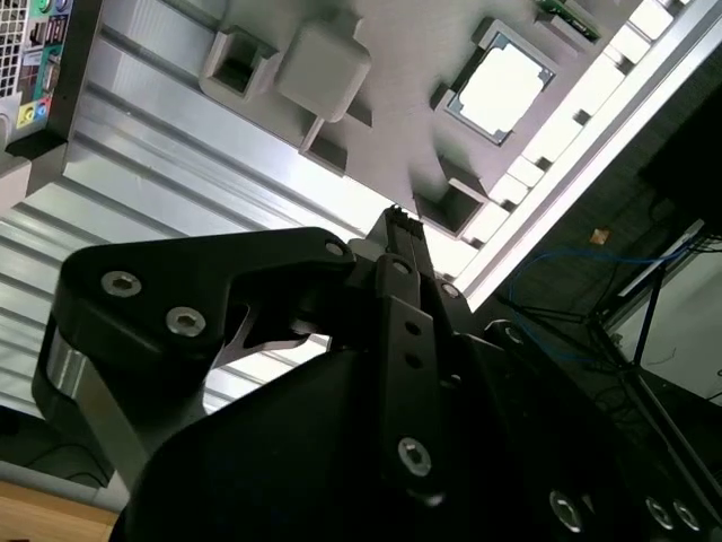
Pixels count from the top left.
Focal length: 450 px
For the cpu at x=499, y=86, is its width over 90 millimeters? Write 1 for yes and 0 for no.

0

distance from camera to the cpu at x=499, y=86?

roughly 283 millimeters

